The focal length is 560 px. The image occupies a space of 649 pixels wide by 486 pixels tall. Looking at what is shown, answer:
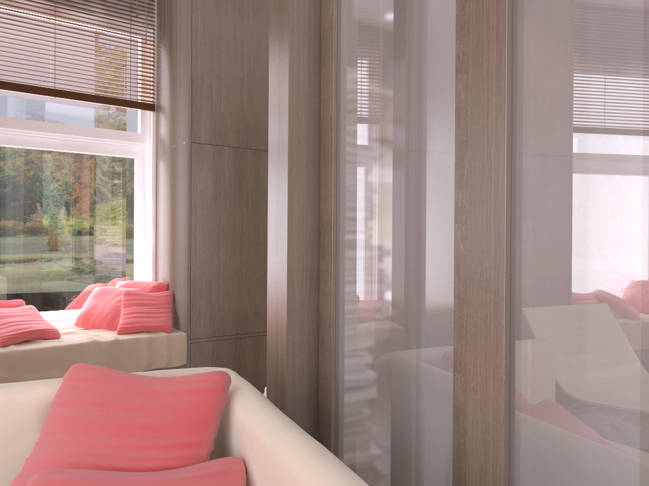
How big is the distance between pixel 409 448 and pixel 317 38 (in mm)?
1239

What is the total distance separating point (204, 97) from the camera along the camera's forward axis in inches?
149

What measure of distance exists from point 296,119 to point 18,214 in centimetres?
284

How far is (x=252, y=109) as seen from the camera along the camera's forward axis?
13.2ft

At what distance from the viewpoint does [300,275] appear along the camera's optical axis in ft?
5.77

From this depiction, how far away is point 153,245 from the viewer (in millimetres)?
4208

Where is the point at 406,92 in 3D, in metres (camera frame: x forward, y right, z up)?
(1.33, 0.19, 0.36)

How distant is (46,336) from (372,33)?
285 centimetres

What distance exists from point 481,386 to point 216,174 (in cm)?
312

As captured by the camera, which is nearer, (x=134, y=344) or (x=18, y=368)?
(x=18, y=368)

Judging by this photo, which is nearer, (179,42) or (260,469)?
(260,469)

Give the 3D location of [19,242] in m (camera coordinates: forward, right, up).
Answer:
(3.79, -2.06, 0.00)

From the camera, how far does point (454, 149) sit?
1161 millimetres

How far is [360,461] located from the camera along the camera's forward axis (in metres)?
1.54

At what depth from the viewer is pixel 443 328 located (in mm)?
1194

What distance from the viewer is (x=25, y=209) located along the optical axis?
3804 mm

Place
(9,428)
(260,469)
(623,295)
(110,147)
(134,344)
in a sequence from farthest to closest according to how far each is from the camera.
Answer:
1. (110,147)
2. (134,344)
3. (9,428)
4. (260,469)
5. (623,295)

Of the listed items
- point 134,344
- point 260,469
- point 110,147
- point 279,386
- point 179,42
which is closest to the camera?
point 260,469

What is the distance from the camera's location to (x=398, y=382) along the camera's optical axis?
136 centimetres

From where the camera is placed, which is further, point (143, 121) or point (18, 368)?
point (143, 121)

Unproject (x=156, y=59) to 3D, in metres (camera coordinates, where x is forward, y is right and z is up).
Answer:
(4.21, -1.26, 1.37)

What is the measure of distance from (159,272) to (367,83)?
3027 mm

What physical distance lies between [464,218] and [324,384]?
845 millimetres
